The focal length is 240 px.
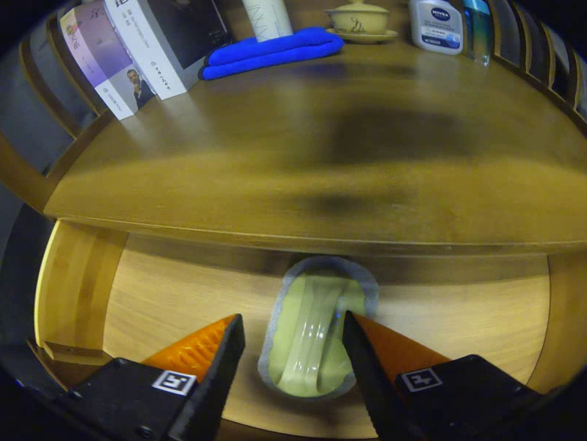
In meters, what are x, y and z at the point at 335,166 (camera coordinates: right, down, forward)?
(0.018, -0.026, 0.098)

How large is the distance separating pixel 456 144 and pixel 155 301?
0.938 feet

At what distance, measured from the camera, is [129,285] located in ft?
0.726

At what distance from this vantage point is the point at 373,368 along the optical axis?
0.074m

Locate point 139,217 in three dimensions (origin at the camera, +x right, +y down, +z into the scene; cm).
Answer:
(-8.0, -0.2, 10.7)

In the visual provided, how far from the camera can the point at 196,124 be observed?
0.142 meters

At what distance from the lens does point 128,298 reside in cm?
21.3

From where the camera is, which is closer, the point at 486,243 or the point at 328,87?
the point at 486,243

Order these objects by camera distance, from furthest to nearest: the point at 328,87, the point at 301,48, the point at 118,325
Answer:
the point at 118,325 > the point at 301,48 > the point at 328,87

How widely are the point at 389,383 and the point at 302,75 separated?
22.0cm

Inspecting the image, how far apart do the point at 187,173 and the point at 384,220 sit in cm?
9.8

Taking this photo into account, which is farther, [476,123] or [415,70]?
[415,70]

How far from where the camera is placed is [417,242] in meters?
0.074

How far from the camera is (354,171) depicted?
0.094 m

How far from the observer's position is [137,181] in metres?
0.124

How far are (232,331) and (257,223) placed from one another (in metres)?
0.075

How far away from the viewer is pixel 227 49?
0.559 feet

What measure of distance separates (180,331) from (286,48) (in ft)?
1.034

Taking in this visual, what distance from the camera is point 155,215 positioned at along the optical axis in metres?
0.105

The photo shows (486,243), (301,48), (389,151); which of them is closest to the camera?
(486,243)

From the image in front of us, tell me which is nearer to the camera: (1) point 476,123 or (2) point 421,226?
(2) point 421,226

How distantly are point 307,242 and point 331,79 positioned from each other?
14.3 centimetres

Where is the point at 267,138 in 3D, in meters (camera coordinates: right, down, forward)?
(-0.013, -0.048, 0.117)
